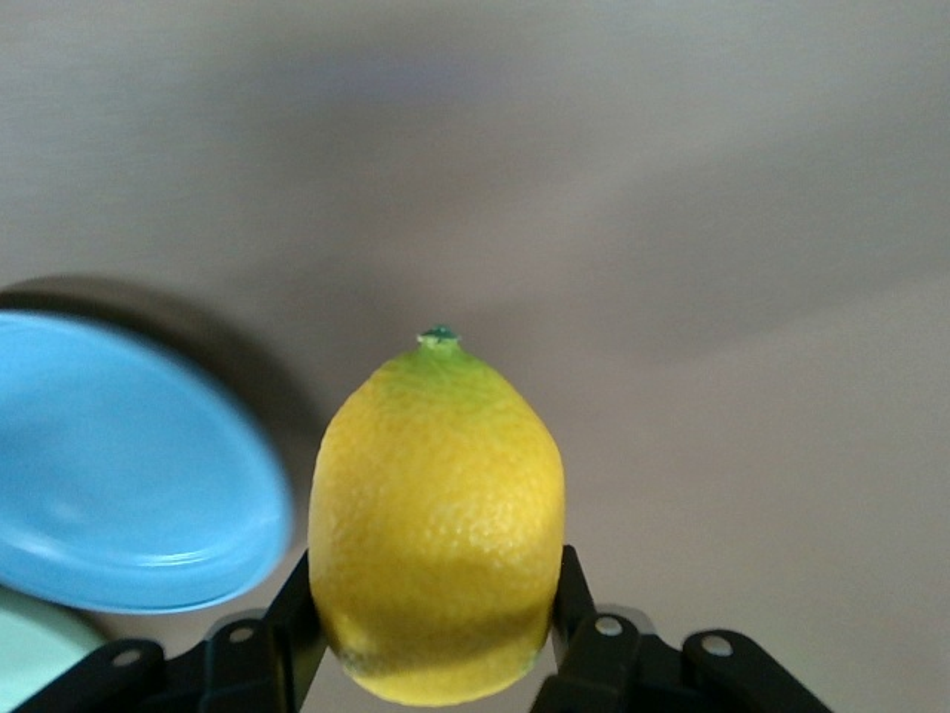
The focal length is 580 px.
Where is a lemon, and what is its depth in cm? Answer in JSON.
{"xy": [437, 534], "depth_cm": 12.1}
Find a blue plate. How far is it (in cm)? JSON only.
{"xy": [146, 498], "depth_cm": 31.4}
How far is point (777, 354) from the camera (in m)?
0.266
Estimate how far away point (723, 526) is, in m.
0.329
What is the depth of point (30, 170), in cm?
22.9
